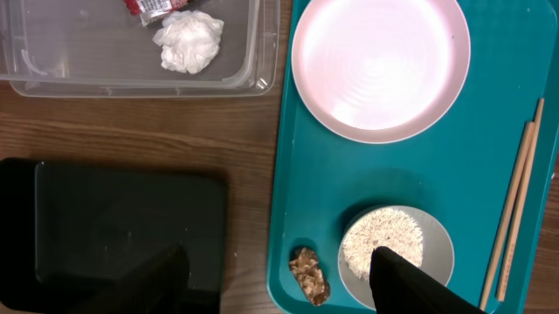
Question: Should a rope on the teal tray seen at [439, 173] be pulled leftwards to centre it in the frame?
Answer: yes

Question: If you kept only the pixel columns with index below width / 2, would the part of the teal tray seen at [439, 173] still be visible?
Answer: no

Question: Suppose I mirror this picture across its vertical axis. Would the white tissue then appear on the left or right?
Answer: right

